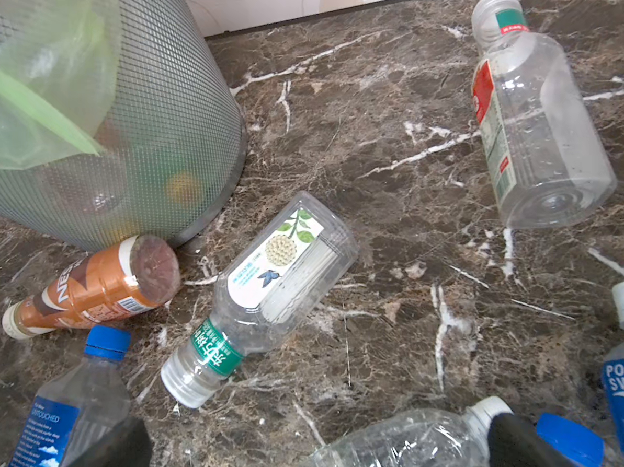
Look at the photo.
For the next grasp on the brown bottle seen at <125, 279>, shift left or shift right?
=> left
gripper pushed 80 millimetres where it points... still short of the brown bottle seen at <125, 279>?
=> yes
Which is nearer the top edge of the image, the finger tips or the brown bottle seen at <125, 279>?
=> the brown bottle seen at <125, 279>
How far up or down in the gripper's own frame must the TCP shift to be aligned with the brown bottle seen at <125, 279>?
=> down: 61 millimetres
